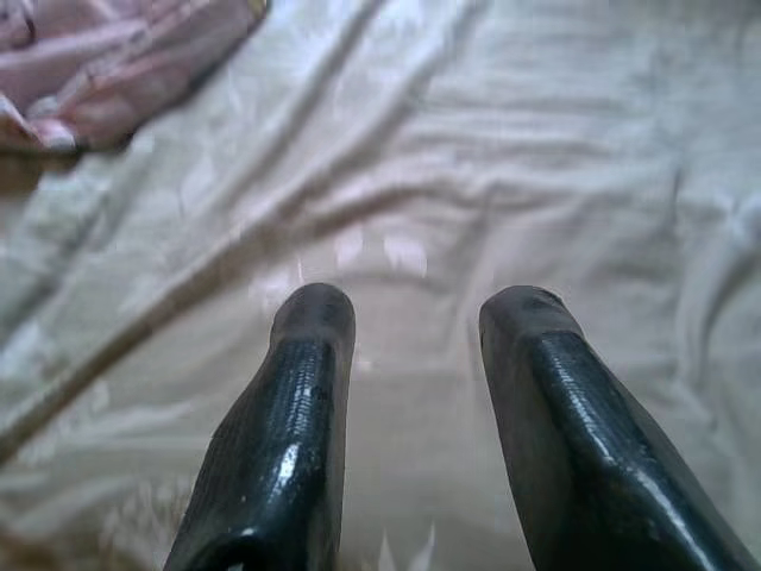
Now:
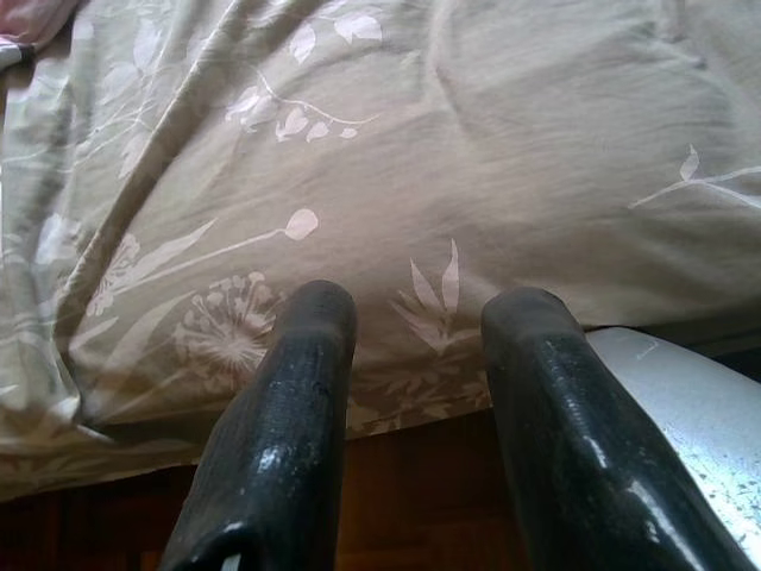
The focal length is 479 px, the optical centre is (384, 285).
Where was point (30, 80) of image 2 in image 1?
[70, 170]
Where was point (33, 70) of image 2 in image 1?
[78, 162]
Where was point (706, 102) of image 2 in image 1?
[715, 472]
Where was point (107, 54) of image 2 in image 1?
[157, 173]
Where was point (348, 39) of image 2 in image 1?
[393, 261]
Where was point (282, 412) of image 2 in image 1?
on the gripper
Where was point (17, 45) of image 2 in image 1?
[73, 136]
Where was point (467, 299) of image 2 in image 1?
out of view
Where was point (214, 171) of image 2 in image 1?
[216, 347]
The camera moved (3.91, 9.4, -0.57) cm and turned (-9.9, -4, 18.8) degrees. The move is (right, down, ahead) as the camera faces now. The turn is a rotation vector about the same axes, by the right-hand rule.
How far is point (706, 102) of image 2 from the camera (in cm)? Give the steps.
Match in image 1: (715, 472)
Lens distortion: small
With the camera's turn undone = (715, 472) rotated by (9.9, 4, -18.8) degrees = (786, 269)
Parallax in y = 269 - 102 = 167 px
Pixels from centre = 269 - 285 = -16 px
Depth = (focal length × move down - pixels from centre × move ahead) / parallax = (479 × 9.4 - (-16) × (-0.57)) / 167 = (4502.6 - 9.12) / 167 = 4493.48 / 167 = 26.9 cm
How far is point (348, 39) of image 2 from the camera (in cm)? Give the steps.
Match in image 1: (393, 261)
Lens distortion: small
With the camera's turn undone = (393, 261) rotated by (9.9, 4, -18.8) degrees = (404, 170)
Parallax in y = 170 - 39 = 131 px
Pixels from centre = 170 - 285 = -115 px
Depth = (focal length × move down - pixels from centre × move ahead) / parallax = (479 × 9.4 - (-115) × (-0.57)) / 131 = (4502.6 - 65.55) / 131 = 4437.05 / 131 = 33.9 cm
